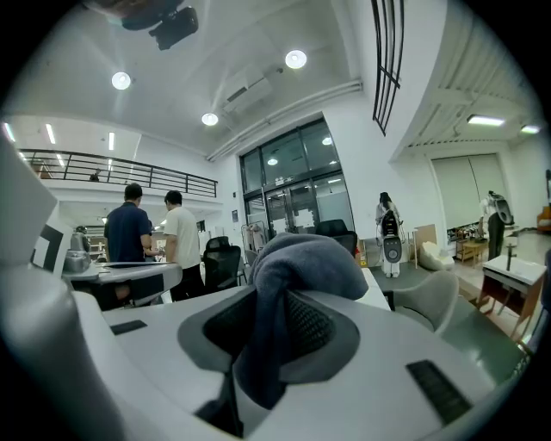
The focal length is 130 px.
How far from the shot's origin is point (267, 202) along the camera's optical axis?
14.333 feet

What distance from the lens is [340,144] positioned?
2948 millimetres

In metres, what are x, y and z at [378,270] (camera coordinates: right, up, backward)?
(2.250, -1.007, -2.219)

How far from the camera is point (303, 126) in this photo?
3680mm

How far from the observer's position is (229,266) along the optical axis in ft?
4.531

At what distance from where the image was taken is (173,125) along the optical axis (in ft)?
10.513

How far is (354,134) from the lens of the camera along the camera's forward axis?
272.5 cm

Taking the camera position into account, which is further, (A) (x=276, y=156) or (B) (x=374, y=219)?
(A) (x=276, y=156)

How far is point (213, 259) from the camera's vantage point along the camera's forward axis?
55.82 inches

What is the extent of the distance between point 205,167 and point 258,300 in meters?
5.926

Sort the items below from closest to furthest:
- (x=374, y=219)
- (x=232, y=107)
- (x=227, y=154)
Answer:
(x=374, y=219) < (x=232, y=107) < (x=227, y=154)

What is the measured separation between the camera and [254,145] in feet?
14.457

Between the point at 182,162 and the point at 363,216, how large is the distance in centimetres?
595.2

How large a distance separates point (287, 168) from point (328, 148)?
141.6 cm

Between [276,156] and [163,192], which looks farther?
[276,156]

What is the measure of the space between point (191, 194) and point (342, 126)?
513.3 cm

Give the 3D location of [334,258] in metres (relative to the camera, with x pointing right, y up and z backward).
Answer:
(0.057, -0.032, -0.110)
